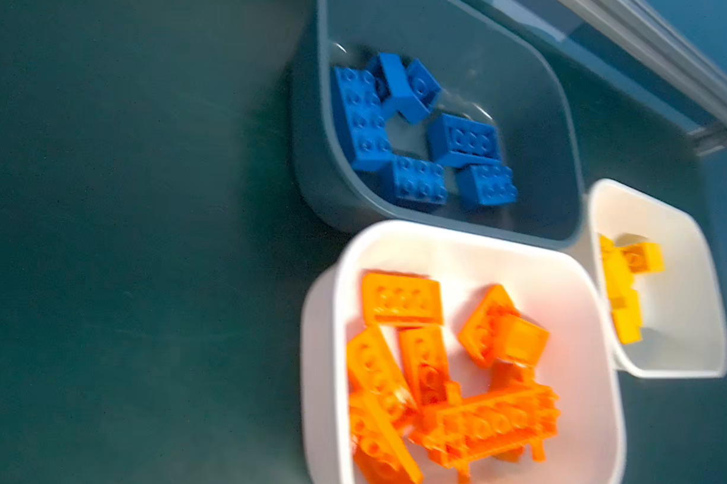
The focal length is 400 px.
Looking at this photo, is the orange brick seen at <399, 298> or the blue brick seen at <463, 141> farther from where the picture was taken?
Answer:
The blue brick is deeper.
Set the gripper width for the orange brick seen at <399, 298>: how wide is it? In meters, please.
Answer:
Close to 0.033 m.
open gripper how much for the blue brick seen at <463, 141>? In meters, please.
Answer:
Just about 0.037 m.
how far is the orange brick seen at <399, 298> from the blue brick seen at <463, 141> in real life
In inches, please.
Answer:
Approximately 5.4 in.
